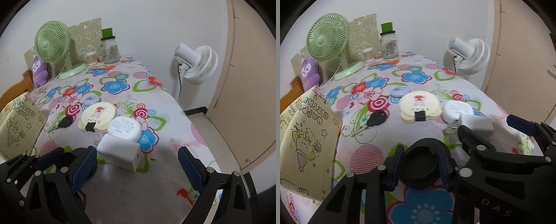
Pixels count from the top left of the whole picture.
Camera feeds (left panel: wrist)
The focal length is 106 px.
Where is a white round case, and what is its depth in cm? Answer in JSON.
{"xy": [123, 127], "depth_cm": 15.6}
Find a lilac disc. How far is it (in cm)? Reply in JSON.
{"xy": [92, 101], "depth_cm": 22.8}
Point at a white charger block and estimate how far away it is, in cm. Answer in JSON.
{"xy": [121, 153], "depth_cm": 10.8}
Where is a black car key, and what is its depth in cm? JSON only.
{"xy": [66, 121], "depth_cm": 19.5}
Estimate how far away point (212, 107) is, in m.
1.017
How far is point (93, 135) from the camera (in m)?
0.173
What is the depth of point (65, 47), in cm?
30.2
